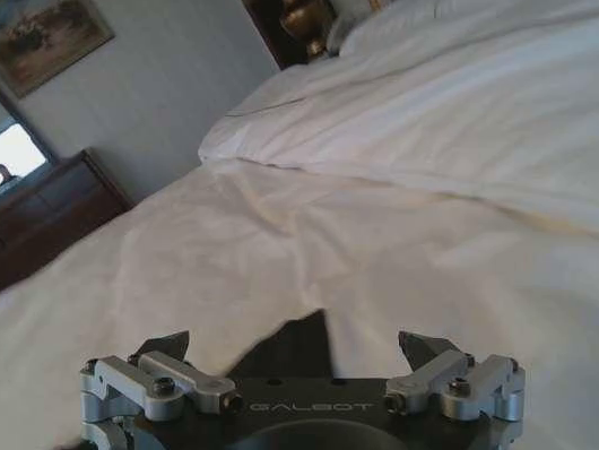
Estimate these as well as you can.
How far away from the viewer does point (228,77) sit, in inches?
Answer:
Its depth is about 133.5 in.
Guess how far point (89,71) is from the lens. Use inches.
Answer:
Close to 119.4 in.
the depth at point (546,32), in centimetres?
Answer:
That's 37.6 cm.
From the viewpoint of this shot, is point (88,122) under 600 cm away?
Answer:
yes
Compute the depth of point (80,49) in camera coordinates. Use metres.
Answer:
I'd say 2.984 m.
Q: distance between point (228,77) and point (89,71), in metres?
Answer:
It comes to 0.991 m.
